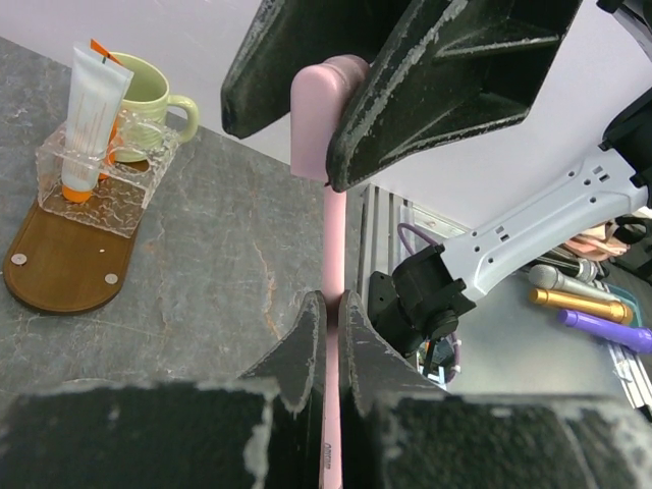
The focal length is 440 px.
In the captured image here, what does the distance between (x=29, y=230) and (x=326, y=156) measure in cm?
44.0

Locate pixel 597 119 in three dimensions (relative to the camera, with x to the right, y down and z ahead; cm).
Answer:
(42.3, -19.4, 66.8)

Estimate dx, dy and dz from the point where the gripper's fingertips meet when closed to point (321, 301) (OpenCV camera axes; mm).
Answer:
(-4, -3, -21)

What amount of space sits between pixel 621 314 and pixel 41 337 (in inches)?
34.89

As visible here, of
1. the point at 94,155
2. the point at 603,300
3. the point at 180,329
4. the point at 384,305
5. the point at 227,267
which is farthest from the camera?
the point at 603,300

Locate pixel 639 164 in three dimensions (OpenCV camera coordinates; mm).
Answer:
(287, -73, 391)

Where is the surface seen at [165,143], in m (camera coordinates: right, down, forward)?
(-0.170, -0.107, 0.471)

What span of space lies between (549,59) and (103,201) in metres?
0.469

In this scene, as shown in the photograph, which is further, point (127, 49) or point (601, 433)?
point (127, 49)

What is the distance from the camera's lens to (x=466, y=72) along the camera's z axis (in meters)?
0.122

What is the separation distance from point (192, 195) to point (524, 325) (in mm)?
559

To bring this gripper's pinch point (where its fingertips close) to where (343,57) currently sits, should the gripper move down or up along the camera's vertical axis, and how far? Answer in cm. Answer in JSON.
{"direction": "up", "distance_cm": 6.5}

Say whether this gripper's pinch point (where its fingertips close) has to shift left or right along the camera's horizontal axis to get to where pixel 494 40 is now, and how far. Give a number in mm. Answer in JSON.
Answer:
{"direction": "right", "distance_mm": 43}

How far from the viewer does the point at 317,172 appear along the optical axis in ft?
0.350

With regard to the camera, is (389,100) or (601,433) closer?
(601,433)

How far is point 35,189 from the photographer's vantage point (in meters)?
0.490

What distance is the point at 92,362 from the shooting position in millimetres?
403

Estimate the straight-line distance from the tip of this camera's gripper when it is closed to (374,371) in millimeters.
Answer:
70

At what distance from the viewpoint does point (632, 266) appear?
2.920m

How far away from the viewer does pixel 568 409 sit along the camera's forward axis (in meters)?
0.032

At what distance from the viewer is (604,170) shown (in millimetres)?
404

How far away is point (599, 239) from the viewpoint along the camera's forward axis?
2.814 feet

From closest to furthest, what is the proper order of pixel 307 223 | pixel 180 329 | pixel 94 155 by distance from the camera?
pixel 94 155 < pixel 180 329 < pixel 307 223

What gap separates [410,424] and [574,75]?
0.740 metres

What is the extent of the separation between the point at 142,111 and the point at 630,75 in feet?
2.178

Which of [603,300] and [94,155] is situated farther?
[603,300]

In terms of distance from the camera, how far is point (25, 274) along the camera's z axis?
0.401 meters
